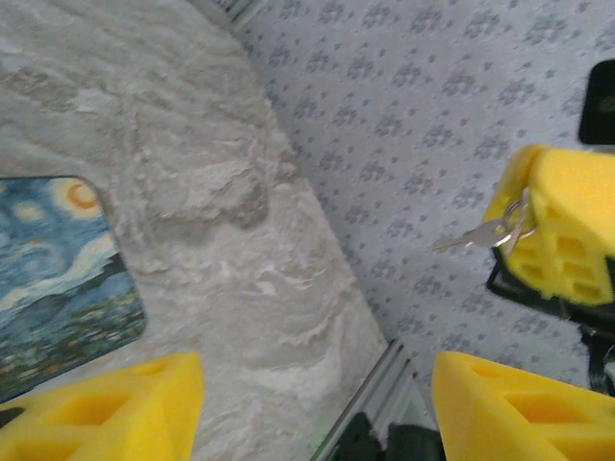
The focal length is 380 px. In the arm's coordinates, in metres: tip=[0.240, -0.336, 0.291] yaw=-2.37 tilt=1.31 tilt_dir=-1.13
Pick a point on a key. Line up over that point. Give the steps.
Key: at (477, 233)
Going straight down, the gripper lands: left of the picture
Error right in the picture ~ 0.056 m
Error up in the picture ~ 0.061 m
Picture right, in the arm's axes = (cos(yaw), sin(yaw)) = (cos(-2.37), sin(-2.37)) = (-0.717, -0.697)
Picture up, in the arm's axes = (-sin(yaw), cos(yaw)) = (0.697, -0.717)
Move = error right * picture right + error up * picture up = 0.056 * (-0.717, -0.697) + 0.061 * (0.697, -0.717) = (0.002, -0.083) m
Goal = tip + move = (0.240, -0.336) + (0.002, -0.083) = (0.242, -0.419) m
Distance to move = sqrt(0.002**2 + (-0.083)**2) = 0.083 m
Already lined up (within 0.02 m)? 0.083 >= 0.02, so no
